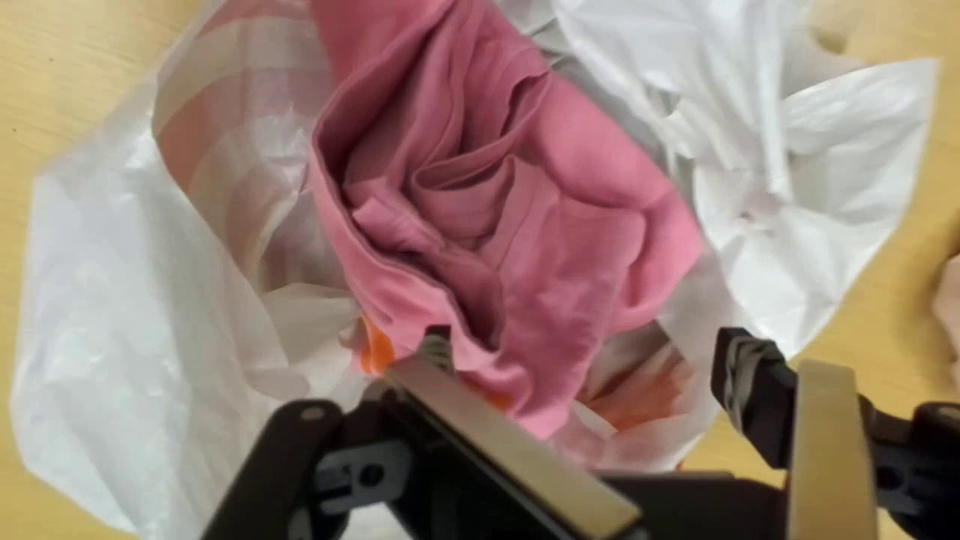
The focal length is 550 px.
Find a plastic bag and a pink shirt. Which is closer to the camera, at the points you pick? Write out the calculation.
Plastic bag: at (113, 338), depth ≈ 17.7 cm
Pink shirt: at (570, 248), depth ≈ 24.7 cm
Comparison: 17.7 < 24.7
Answer: plastic bag
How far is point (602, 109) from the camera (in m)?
0.259
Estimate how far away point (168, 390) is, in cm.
17.6
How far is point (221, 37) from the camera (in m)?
0.254
